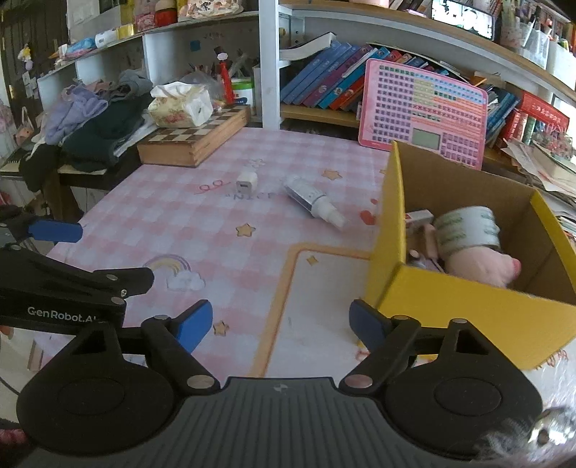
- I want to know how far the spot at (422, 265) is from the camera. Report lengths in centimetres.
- Close to 25.1 cm.
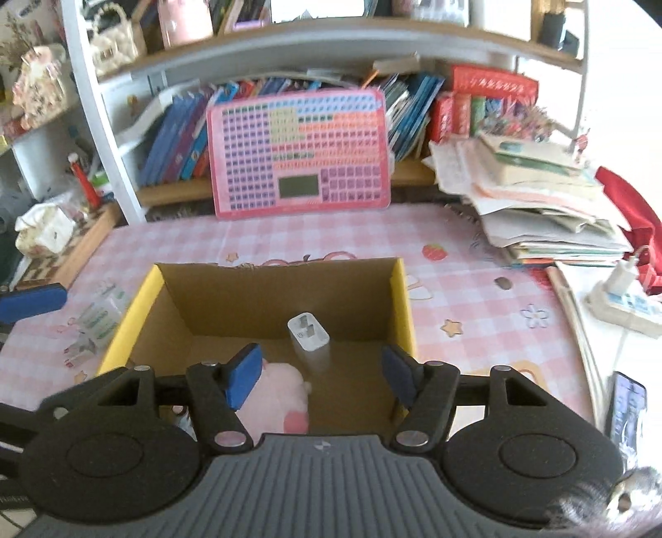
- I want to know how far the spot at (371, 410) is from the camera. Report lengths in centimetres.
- Close to 27.9 cm.
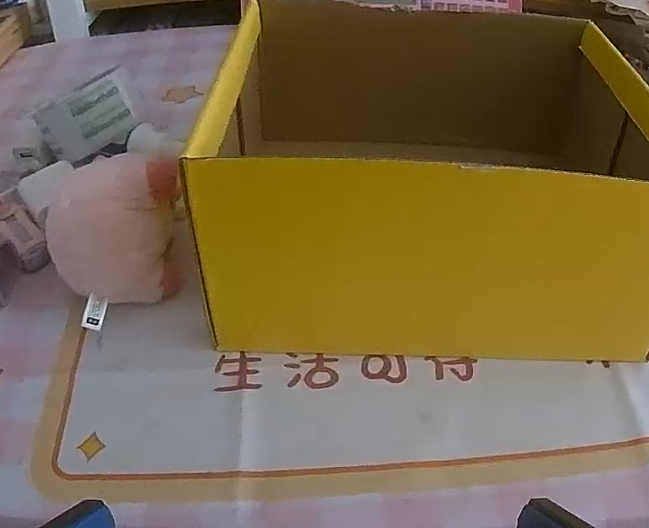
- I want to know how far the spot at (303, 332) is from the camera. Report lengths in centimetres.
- Close to 31.2 cm.
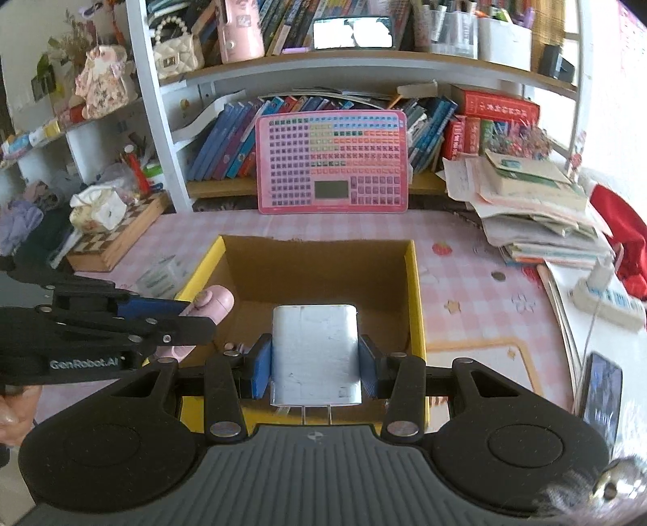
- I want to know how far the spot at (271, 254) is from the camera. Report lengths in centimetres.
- Close to 37.7 cm.
